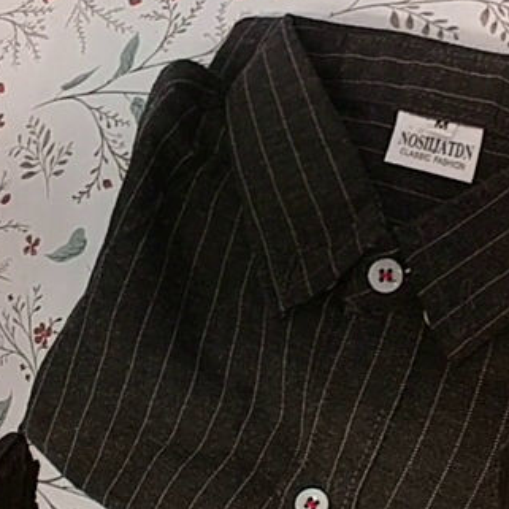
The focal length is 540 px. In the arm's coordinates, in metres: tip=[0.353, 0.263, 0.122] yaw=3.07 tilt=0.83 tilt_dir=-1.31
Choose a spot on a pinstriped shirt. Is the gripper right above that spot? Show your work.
Pinstriped shirt: pixel (233, 370)
Spot straight below the gripper: (346, 423)
Gap right in the image ≈ -0.041 m
Gap up in the image ≈ 0.019 m
Image right, in the arm's axes = (cos(yaw), sin(yaw)) = (cos(3.07), sin(3.07)) = (-0.997, 0.072)
Image up, in the arm's axes = (-sin(yaw), cos(yaw)) = (-0.072, -0.997)
Move = gap right × image right + gap up × image up = -0.041 × (-0.997, 0.072) + 0.019 × (-0.072, -0.997) = (0.040, -0.022) m
Goal = tip + move = (0.353, 0.263) + (0.040, -0.022) = (0.393, 0.241) m
Length of the move = √(0.040² + (-0.022)²) = 0.046 m
Lined up (within 0.02 m)? 0.046 ≥ 0.02, so no
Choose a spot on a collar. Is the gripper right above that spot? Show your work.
Collar: pixel (498, 246)
Spot straight below the gripper: (346, 423)
Gap right in the image ≈ 0.054 m
Gap up in the image ≈ 0.054 m
Image right, in the arm's axes = (cos(yaw), sin(yaw)) = (cos(3.07), sin(3.07)) = (-0.997, 0.072)
Image up, in the arm's axes = (-sin(yaw), cos(yaw)) = (-0.072, -0.997)
Move = gap right × image right + gap up × image up = 0.054 × (-0.997, 0.072) + 0.054 × (-0.072, -0.997) = (-0.058, -0.050) m
Goal = tip + move = (0.353, 0.263) + (-0.058, -0.050) = (0.295, 0.213) m
Length of the move = √((-0.058)² + (-0.050)²) = 0.077 m
Lined up (within 0.02 m)? 0.077 ≥ 0.02, so no
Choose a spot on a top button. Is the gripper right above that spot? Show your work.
Top button: pixel (386, 275)
Spot straight below the gripper: (346, 423)
Gap right in the image ≈ 0.016 m
Gap up in the image ≈ 0.048 m
Image right, in the arm's axes = (cos(yaw), sin(yaw)) = (cos(3.07), sin(3.07)) = (-0.997, 0.072)
Image up, in the arm's axes = (-sin(yaw), cos(yaw)) = (-0.072, -0.997)
Move = gap right × image right + gap up × image up = 0.016 × (-0.997, 0.072) + 0.048 × (-0.072, -0.997) = (-0.019, -0.047) m
Goal = tip + move = (0.353, 0.263) + (-0.019, -0.047) = (0.334, 0.216) m
Length of the move = √((-0.019)² + (-0.047)²) = 0.051 m
Lined up (within 0.02 m)? 0.051 ≥ 0.02, so no
